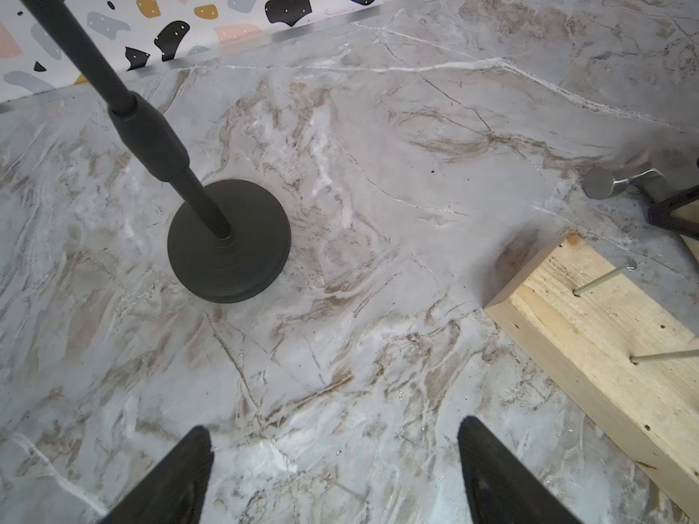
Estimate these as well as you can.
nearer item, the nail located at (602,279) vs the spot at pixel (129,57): the nail located at (602,279)
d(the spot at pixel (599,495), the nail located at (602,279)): 5.9 inches
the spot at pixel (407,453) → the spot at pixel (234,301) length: 7.1 inches
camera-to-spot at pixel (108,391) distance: 9.0 inches
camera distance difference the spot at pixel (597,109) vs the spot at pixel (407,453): 4.3 inches
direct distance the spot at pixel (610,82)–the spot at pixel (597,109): 1.6 inches
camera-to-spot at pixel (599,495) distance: 8.8 inches
